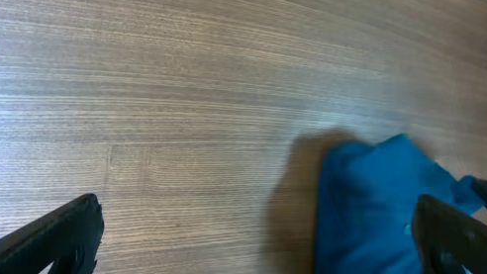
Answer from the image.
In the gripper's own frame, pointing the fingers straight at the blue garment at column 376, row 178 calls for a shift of 13.7 cm right and 18.0 cm down.
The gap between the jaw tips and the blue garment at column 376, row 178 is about 32.0 cm.
